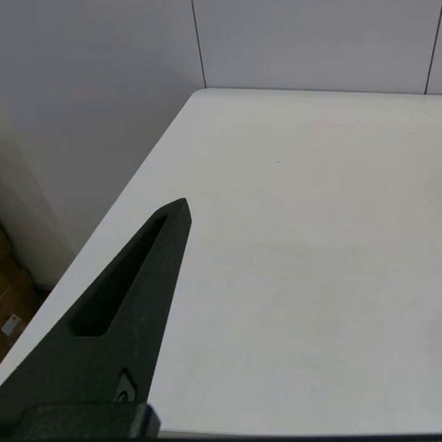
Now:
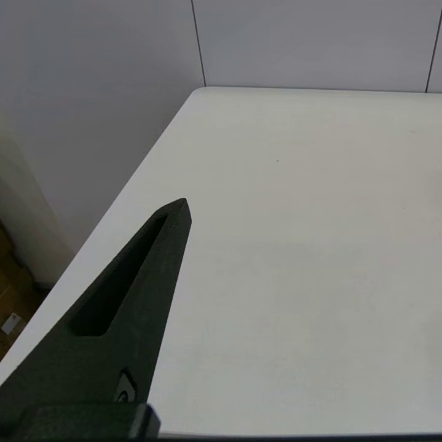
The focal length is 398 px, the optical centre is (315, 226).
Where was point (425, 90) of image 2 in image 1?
[425, 91]
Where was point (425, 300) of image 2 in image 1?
[424, 300]
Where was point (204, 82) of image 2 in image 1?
[204, 84]
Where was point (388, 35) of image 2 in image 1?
[387, 37]
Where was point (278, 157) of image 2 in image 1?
[278, 158]
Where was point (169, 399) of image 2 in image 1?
[169, 399]
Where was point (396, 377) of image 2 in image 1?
[395, 376]
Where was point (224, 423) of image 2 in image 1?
[224, 422]
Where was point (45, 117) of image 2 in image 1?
[45, 118]
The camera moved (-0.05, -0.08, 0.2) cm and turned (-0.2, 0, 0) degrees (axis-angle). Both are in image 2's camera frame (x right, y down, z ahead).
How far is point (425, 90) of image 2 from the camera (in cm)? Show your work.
Match in image 1: (425, 91)
Lens distortion: small
Without the rotation = (425, 91) rotated by (0.2, 0, 0) degrees = (425, 89)
Shift in y = 89 - 90 = -1 px, too small to triangulate
Estimated depth ≈ 71.2 cm
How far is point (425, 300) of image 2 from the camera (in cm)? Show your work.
Match in image 1: (424, 300)
Lens distortion: small
Without the rotation = (424, 300) rotated by (0.2, 0, 0) degrees = (424, 299)
Shift in x = 424 - 425 = -1 px, too small to triangulate
Estimated depth ≈ 35.3 cm
